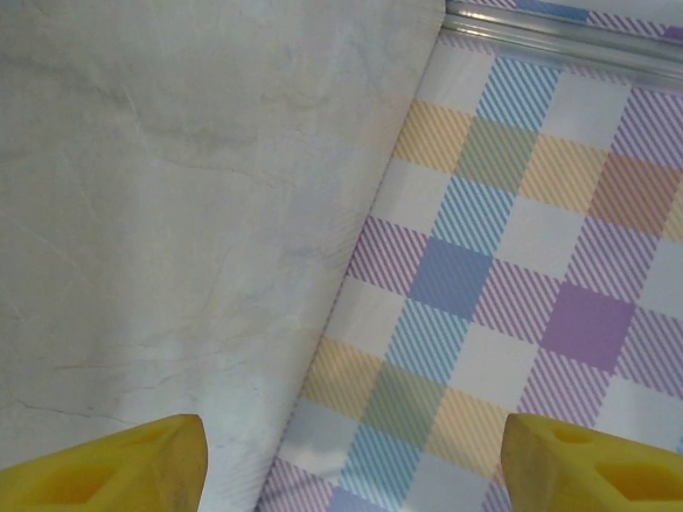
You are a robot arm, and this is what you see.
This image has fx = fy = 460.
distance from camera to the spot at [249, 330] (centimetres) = 35
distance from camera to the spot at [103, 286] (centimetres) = 19
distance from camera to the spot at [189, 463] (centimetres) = 8
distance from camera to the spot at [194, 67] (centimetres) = 20
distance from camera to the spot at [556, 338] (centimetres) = 56
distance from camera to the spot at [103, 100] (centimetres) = 16
